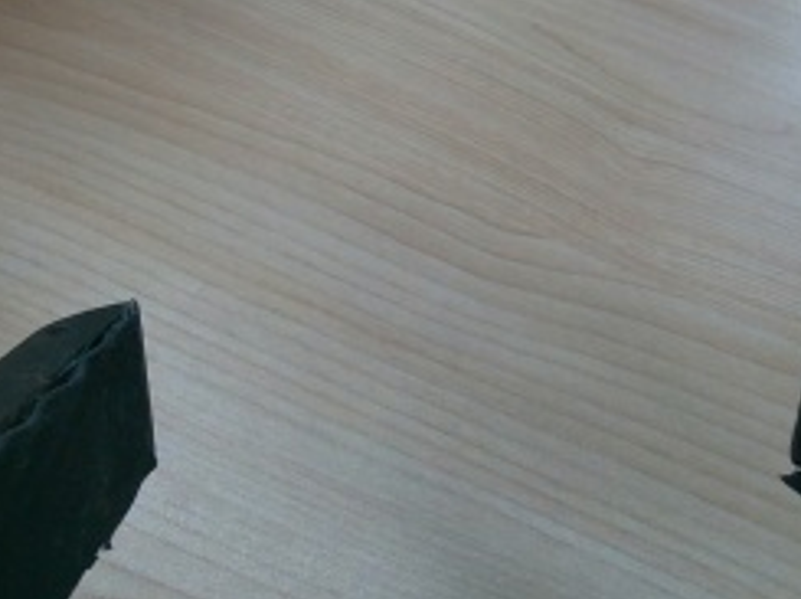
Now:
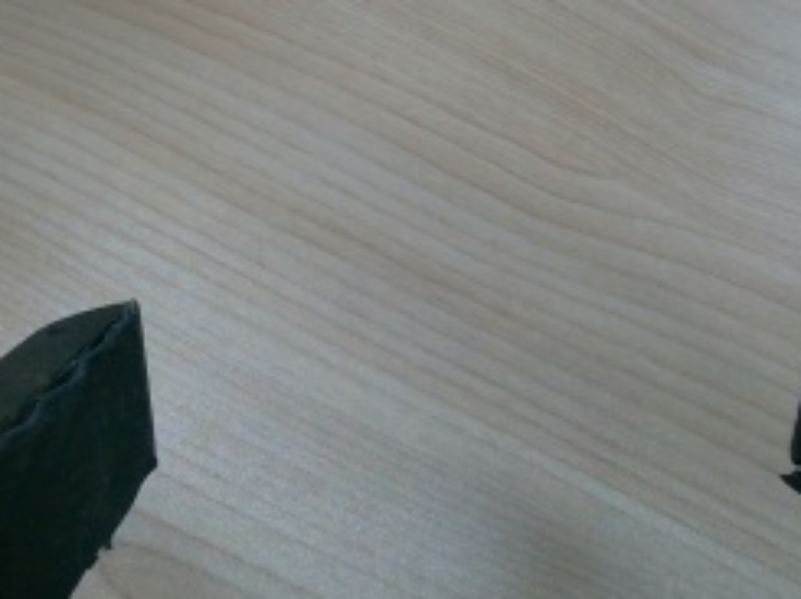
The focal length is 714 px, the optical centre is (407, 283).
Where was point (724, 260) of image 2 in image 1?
[655, 307]
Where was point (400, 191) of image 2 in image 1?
[357, 260]
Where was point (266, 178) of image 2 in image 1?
[234, 255]
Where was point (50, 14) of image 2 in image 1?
[31, 114]
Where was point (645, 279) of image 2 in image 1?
[584, 329]
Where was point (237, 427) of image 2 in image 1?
[213, 486]
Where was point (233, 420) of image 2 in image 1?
[210, 480]
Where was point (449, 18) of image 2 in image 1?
[398, 97]
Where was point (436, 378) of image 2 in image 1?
[395, 431]
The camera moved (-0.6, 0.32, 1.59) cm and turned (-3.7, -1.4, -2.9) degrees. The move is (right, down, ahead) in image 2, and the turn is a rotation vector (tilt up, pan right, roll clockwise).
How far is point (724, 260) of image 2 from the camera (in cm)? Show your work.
In image 1: (655, 307)
Lens distortion: small
With the camera's turn undone = (655, 307) rotated by (3.7, 1.4, 2.9) degrees = (674, 274)
Shift in x = 674 - 724 = -50 px
Pixels from centre = 674 - 407 = 267 px
Depth = (focal length × move right - pixels from centre × move ahead) / shift = (714 × (-0.6) - 267 × 1.59) / (-50) = (-428.4 - 424.53) / (-50) = -852.93 / (-50) = 17.1 cm
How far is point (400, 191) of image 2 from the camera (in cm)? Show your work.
In image 1: (357, 260)
Lens distortion: small
With the camera's turn undone = (357, 260) rotated by (3.7, 1.4, 2.9) degrees = (377, 212)
Shift in x = 377 - 400 = -23 px
Pixels from centre = 377 - 407 = -30 px
Depth = (focal length × move right - pixels from centre × move ahead) / shift = (714 × (-0.6) - (-30) × 1.59) / (-23) = (-428.4 - (-47.7)) / (-23) = -380.7 / (-23) = 16.6 cm
